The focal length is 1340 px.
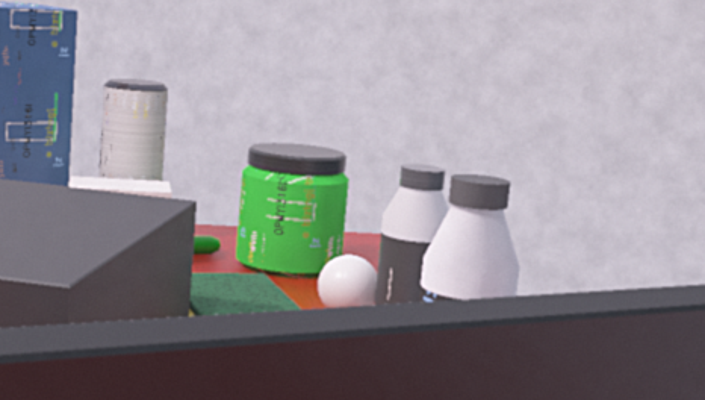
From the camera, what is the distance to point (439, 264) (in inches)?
26.35

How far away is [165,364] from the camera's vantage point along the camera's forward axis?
0.770ft

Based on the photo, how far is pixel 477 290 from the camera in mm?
663

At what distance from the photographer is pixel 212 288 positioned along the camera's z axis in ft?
2.84

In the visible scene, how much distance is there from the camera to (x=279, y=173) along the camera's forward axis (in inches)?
40.28

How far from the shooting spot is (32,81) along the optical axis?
40.82 inches

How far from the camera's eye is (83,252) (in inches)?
25.11

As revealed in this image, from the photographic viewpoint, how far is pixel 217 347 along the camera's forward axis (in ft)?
0.78

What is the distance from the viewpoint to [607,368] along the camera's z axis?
0.30 meters
